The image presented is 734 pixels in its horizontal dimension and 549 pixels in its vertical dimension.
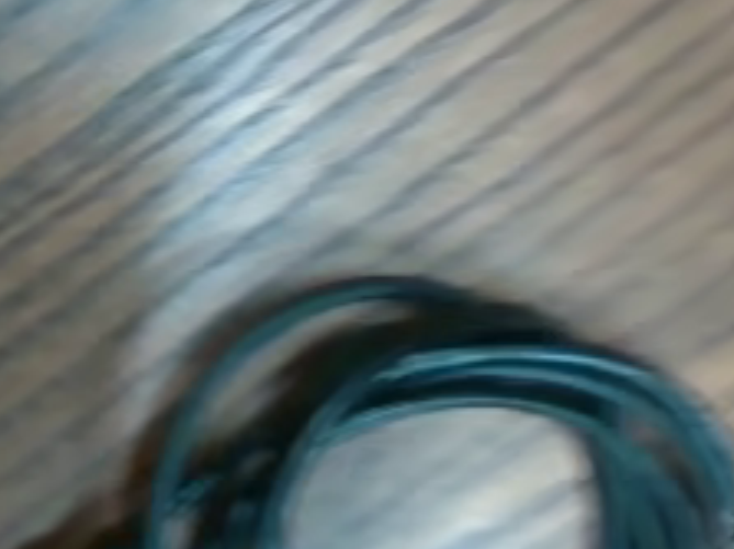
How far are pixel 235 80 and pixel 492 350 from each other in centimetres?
6.5

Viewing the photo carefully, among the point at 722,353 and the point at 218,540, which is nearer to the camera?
the point at 218,540

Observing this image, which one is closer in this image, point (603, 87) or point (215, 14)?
point (215, 14)

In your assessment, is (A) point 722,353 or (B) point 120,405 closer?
(B) point 120,405

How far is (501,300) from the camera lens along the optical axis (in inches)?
7.64

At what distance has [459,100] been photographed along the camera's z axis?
0.614 ft

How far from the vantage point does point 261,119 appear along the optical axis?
17.8 cm

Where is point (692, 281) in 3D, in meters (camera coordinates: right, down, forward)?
(0.061, 0.001, 0.204)

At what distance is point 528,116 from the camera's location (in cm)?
19.1

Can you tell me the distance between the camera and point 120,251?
0.174 metres

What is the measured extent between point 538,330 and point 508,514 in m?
0.035

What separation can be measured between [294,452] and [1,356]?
0.168 ft

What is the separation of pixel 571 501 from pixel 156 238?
0.091 m

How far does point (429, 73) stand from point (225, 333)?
0.057 m

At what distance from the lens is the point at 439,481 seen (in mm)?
196

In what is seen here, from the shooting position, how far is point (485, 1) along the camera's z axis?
0.186m

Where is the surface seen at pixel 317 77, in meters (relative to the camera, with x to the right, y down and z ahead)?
(-0.009, -0.033, 0.180)

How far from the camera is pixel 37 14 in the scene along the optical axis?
0.166m

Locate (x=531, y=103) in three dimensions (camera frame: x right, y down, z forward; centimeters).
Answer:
(2.9, -3.1, 19.1)

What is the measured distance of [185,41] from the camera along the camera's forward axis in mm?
173

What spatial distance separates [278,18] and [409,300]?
0.177ft
